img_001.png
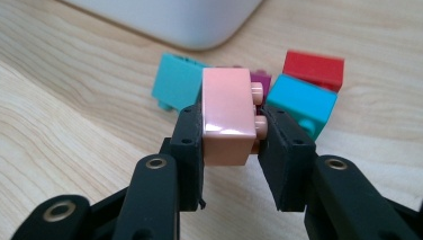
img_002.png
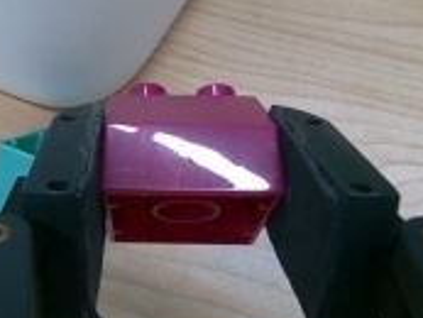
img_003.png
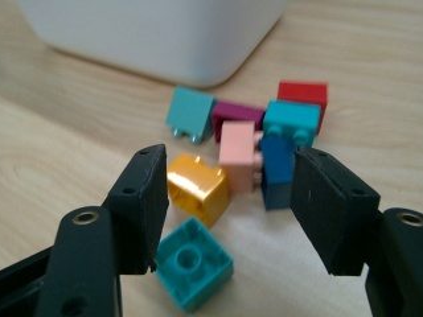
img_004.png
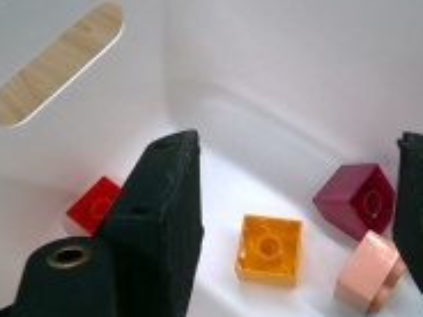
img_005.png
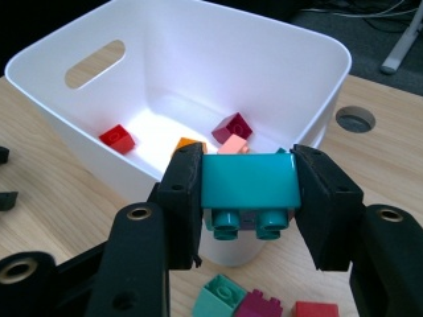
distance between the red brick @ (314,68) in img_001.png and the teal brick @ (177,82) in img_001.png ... 79 millimetres
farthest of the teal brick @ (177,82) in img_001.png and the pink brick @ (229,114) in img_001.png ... The teal brick
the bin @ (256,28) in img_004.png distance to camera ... 271 millimetres
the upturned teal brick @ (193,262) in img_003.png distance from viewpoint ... 144 millimetres
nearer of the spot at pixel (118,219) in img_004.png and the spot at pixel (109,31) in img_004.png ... The spot at pixel (118,219) in img_004.png
